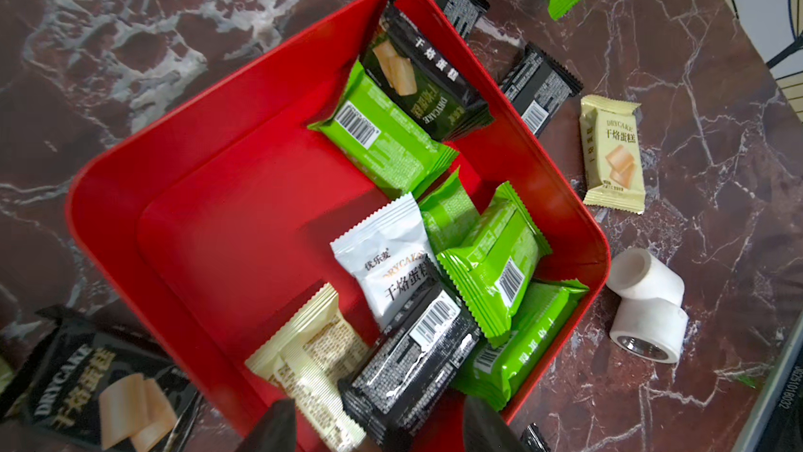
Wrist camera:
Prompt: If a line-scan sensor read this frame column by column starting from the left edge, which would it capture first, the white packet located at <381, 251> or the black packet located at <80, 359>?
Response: the black packet

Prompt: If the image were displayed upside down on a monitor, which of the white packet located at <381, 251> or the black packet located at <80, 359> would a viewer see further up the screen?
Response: the black packet

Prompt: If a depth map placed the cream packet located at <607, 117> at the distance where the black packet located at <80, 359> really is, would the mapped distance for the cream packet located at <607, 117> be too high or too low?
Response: too low

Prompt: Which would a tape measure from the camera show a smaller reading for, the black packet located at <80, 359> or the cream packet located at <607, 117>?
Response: the black packet

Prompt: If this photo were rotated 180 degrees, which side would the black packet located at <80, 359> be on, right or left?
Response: right

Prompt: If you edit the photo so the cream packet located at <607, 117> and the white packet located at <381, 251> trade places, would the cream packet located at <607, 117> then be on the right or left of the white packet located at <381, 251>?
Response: left

